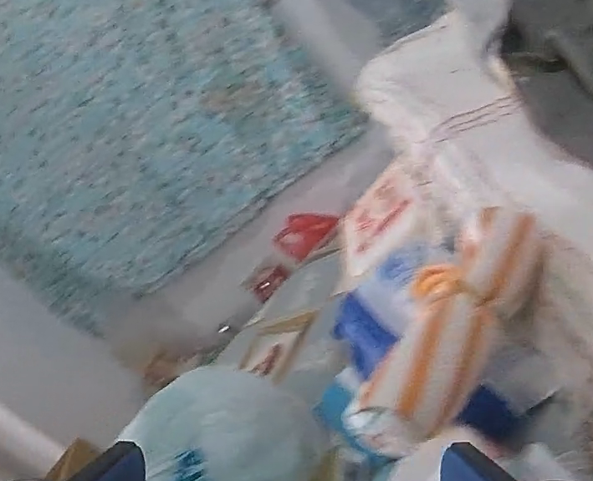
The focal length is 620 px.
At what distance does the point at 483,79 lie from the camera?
0.501 metres

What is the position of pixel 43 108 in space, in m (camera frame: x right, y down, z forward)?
(-0.829, -0.457, 1.921)

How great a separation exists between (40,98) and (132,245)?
598 mm

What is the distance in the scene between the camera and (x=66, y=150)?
1977 mm

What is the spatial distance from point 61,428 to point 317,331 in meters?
1.482

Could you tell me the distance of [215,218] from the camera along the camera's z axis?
206.8 cm

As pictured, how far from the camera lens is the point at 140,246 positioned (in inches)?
82.82

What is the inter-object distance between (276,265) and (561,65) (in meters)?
1.751

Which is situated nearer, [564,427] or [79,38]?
[564,427]

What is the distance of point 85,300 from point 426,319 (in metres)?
2.084

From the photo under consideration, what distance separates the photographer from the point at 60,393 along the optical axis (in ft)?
6.201

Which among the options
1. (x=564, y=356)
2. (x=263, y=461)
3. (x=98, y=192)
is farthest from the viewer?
(x=98, y=192)

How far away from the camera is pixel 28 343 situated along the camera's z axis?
1.946m

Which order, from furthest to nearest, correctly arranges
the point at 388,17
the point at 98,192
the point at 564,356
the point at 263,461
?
the point at 98,192 > the point at 388,17 > the point at 263,461 > the point at 564,356

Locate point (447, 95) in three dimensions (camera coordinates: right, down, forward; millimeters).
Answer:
(128, -125, 511)

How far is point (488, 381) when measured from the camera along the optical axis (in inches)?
11.49

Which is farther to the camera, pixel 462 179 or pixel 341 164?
pixel 341 164

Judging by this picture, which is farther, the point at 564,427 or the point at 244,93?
the point at 244,93

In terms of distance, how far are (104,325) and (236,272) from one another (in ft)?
1.775

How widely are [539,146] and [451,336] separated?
185 millimetres

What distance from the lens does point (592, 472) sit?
230 mm

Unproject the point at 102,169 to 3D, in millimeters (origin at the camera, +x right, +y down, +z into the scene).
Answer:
(-642, -245, 2003)

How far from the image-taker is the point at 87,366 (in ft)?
6.830
